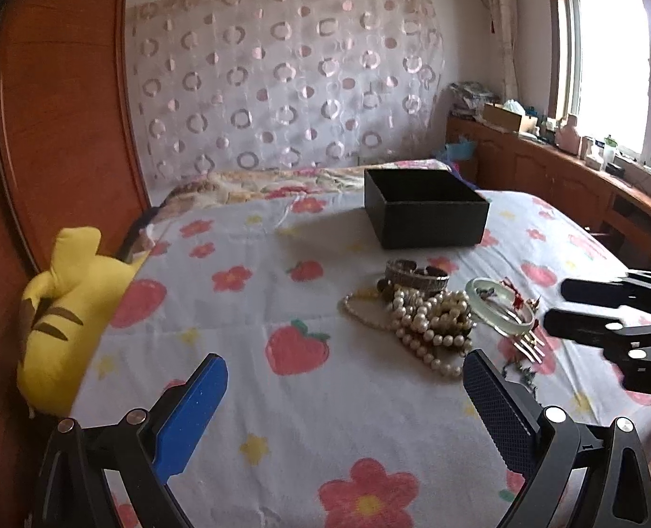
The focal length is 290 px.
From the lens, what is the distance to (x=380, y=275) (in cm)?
28.5

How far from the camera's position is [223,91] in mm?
1685

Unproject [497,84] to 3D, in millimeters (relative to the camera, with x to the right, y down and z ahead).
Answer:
(1311, -1430, 1658)

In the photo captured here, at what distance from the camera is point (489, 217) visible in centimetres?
38.9

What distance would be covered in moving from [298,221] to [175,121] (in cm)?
196.4

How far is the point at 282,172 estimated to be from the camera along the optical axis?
142.1 cm

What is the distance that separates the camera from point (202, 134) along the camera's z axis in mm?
1829

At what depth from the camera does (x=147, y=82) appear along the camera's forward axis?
1.497 meters

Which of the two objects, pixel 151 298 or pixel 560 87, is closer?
pixel 151 298

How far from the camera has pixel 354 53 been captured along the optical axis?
5.445 ft

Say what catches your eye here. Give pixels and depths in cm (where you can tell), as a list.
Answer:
- wooden cabinet (559, 173): 109.8 cm
- wooden headboard (52, 116)
- yellow plush toy (62, 310)
- gold comb (530, 346): 19.3 cm
- open black box (424, 209): 28.8 cm
- patterned curtain (289, 79): 172.2 cm

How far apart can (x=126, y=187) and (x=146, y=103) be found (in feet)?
3.835

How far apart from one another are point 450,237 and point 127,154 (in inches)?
49.17

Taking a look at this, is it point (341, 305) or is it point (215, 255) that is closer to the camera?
point (341, 305)

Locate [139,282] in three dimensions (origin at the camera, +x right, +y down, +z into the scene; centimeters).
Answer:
(-22.2, 2.1, 29.5)

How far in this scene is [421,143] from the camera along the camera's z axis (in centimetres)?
209.2

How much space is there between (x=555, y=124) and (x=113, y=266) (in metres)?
2.289

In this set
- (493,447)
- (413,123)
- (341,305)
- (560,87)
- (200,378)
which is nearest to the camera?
(200,378)
